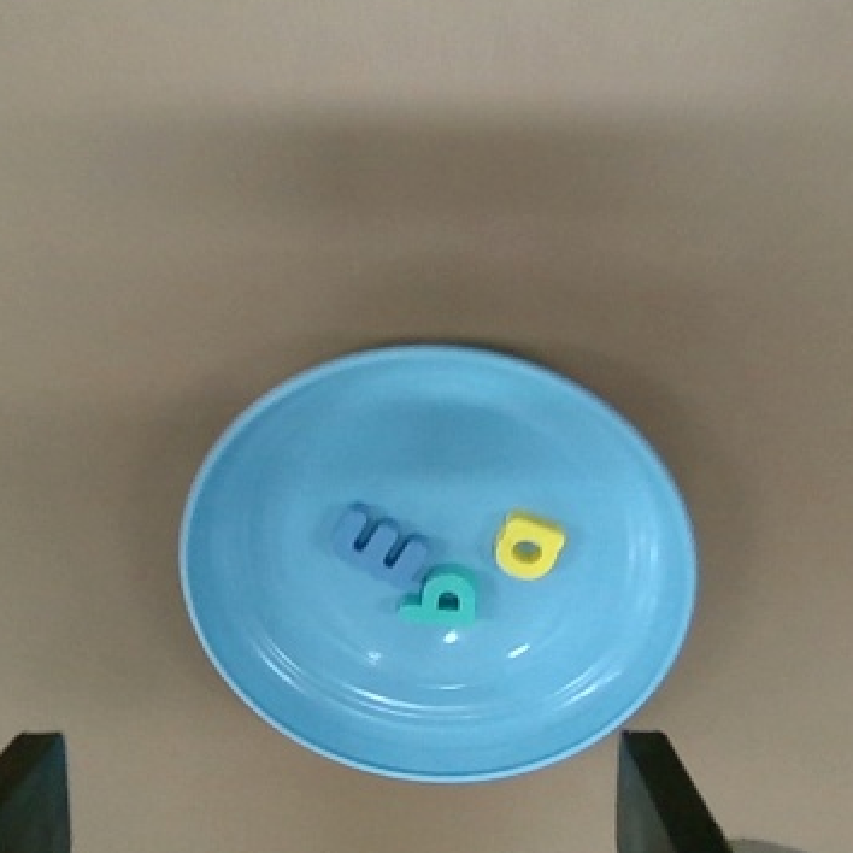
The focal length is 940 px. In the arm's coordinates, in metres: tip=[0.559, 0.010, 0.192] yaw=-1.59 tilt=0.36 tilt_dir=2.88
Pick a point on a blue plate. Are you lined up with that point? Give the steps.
Blue plate: pixel (437, 437)
Going straight down, the gripper lands at: (420, 356)
Offset right in the image ≈ 0.005 m
Offset up in the image ≈ -0.040 m
Image right, in the arm's axes = (cos(yaw), sin(yaw)) = (cos(-1.59), sin(-1.59)) = (-0.019, -1.000)
Image up, in the arm's axes = (-sin(yaw), cos(yaw)) = (1.000, -0.019)
Move = offset right · image right + offset up · image up = 0.005 · (-0.019, -1.000) + (-0.040) · (1.000, -0.019) = (-0.040, -0.004) m
New position = tip + move = (0.559, 0.010) + (-0.040, -0.004) = (0.519, 0.006) m
Length of the move = √((-0.040)² + (-0.004)²) = 0.040 m
Lined up (within 0.02 m)? 0.040 ≥ 0.02, so no
